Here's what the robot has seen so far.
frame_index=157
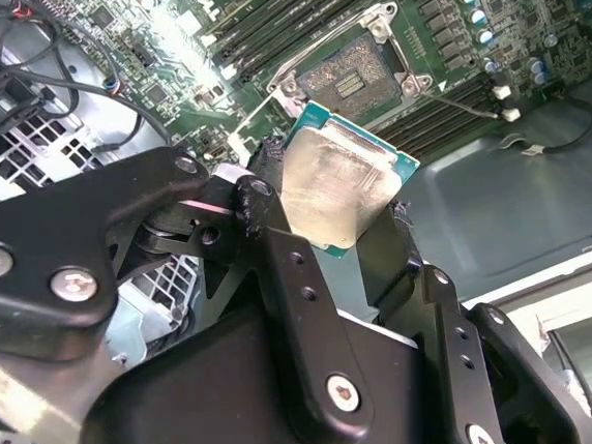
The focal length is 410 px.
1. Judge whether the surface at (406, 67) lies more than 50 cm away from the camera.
Nope
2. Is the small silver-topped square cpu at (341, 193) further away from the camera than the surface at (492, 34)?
Nope
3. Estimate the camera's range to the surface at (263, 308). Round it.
~8 cm
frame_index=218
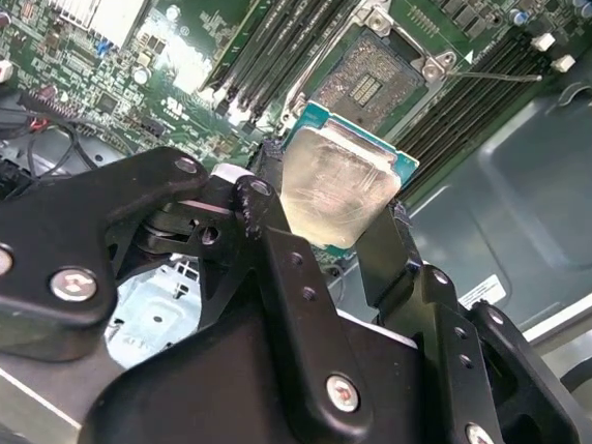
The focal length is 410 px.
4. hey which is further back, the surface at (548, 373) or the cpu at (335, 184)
The cpu at (335, 184)
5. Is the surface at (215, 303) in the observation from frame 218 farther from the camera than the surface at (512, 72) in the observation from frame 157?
Nope
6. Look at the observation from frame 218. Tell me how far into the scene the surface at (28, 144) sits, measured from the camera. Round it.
~29 cm
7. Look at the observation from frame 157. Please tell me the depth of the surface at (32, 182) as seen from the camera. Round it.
~28 cm
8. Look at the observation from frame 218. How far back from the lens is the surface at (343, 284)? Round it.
~34 cm
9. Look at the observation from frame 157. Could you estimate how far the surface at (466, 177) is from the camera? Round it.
~30 cm
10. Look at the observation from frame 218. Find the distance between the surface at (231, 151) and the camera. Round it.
~30 cm
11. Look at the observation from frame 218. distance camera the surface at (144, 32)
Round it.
~25 cm
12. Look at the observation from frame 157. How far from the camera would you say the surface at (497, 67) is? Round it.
~28 cm
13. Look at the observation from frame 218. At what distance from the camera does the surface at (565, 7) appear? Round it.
~23 cm
